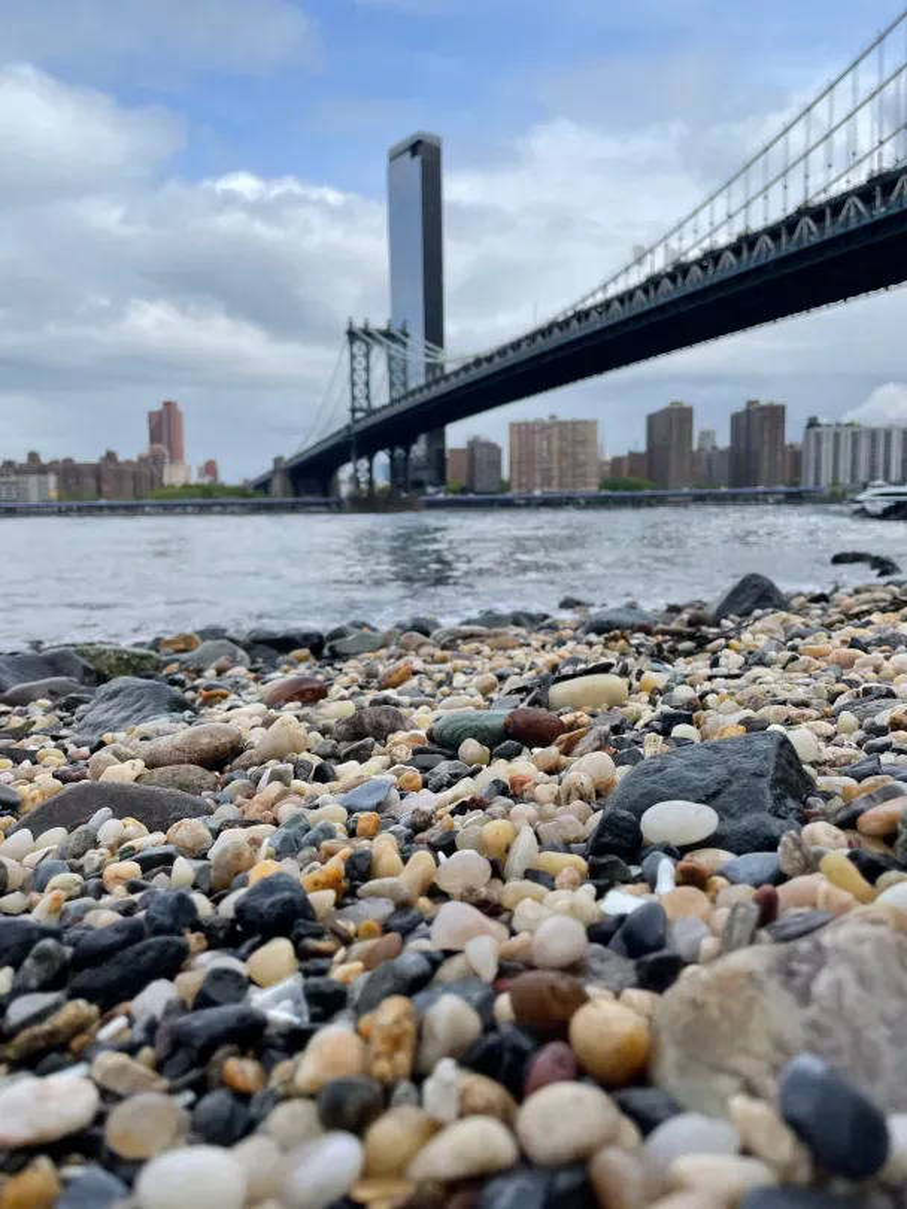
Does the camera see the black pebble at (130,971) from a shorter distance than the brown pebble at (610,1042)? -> no
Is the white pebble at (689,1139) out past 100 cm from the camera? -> no
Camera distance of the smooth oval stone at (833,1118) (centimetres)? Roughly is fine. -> 42 cm
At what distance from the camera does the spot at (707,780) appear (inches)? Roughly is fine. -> 27 in
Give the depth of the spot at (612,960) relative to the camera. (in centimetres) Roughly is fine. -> 54 cm
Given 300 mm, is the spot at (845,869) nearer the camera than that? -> no
